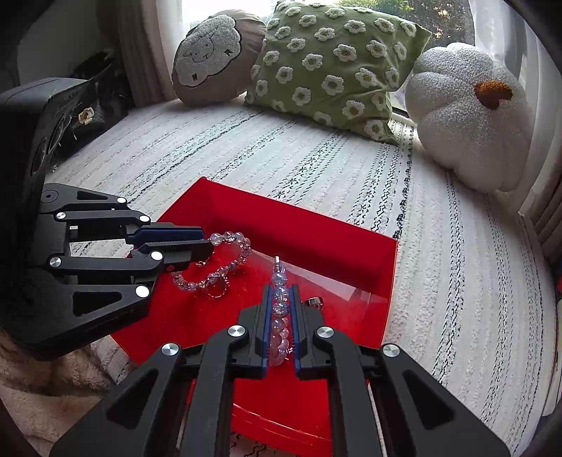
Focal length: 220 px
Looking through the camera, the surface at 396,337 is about 0.16 m away.
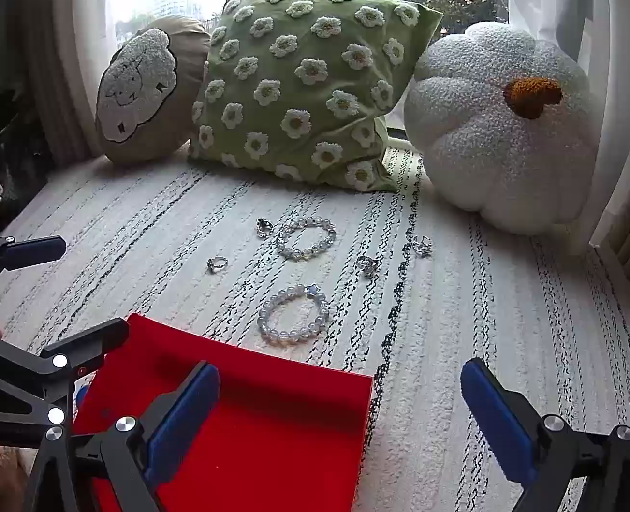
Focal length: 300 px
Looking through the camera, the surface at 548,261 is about 0.34 m away.
